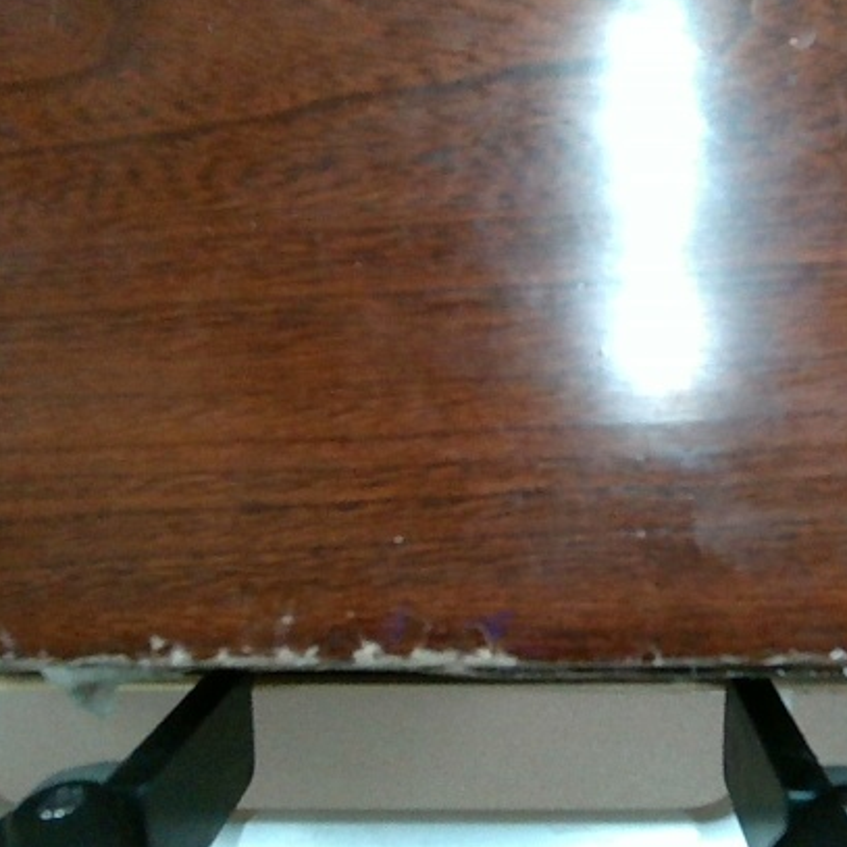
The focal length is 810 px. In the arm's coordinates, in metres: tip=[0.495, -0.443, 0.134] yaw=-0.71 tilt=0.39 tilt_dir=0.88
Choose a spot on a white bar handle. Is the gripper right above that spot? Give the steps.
White bar handle: pixel (469, 837)
Going straight down, the gripper lands at: (515, 690)
Gap right in the image ~ -0.004 m
Gap up in the image ~ -0.022 m
Image right, in the arm's axes = (cos(yaw), sin(yaw)) = (cos(-0.71), sin(-0.71)) = (0.758, -0.652)
Image up, in the arm's axes = (-sin(yaw), cos(yaw)) = (0.652, 0.758)
Move = gap right * image right + gap up * image up = -0.004 * (0.758, -0.652) + (-0.022) * (0.652, 0.758) = (-0.017, -0.014) m
Goal = tip + move = (0.495, -0.443) + (-0.017, -0.014) = (0.478, -0.457) m
Distance to move = sqrt((-0.017)**2 + (-0.014)**2) = 0.022 m
Lined up (within 0.02 m)? 0.022 >= 0.02, so no
